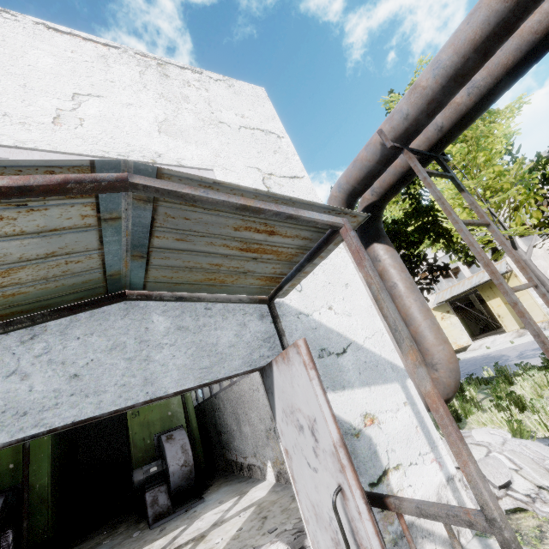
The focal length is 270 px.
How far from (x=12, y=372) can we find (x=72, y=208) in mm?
1484

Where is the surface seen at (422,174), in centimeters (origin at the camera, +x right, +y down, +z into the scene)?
(226, -152, 418)

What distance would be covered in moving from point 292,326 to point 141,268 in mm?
1807

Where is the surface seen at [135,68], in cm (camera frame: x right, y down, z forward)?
(-228, -339, 451)

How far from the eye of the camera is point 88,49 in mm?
4246

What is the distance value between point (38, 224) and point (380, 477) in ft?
11.9

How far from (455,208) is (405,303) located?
331 cm

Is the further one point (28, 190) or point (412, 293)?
point (412, 293)

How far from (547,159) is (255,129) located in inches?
304

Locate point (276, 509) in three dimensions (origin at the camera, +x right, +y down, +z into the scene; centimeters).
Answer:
(4, 447, 523)

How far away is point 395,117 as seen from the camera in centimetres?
424

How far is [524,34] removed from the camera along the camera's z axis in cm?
362

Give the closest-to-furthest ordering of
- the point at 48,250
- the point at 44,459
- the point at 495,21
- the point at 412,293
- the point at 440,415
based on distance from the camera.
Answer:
the point at 440,415 < the point at 48,250 < the point at 495,21 < the point at 412,293 < the point at 44,459

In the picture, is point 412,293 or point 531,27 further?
point 412,293

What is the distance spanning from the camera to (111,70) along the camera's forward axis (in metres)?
4.23

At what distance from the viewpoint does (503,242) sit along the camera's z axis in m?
4.22

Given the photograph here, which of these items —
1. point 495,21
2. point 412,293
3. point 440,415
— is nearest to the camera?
point 440,415

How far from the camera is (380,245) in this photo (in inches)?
231

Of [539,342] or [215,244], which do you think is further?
[539,342]

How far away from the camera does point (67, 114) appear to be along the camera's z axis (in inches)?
136

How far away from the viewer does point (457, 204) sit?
22.2ft

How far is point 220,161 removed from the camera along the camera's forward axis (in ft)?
13.9

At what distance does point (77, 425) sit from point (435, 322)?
552cm
